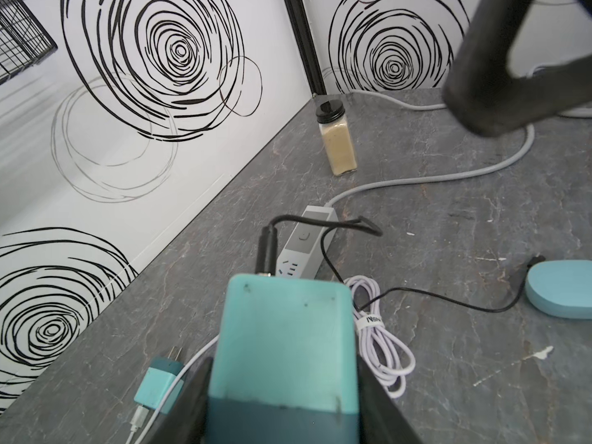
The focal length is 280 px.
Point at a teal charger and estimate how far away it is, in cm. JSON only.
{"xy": [284, 393], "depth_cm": 6.9}
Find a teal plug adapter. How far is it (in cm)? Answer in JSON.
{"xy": [165, 367], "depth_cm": 31.3}
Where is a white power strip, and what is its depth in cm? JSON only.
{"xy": [300, 259], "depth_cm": 33.7}
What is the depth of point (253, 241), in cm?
43.7
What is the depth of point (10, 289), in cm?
41.8
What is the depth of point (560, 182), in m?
0.306
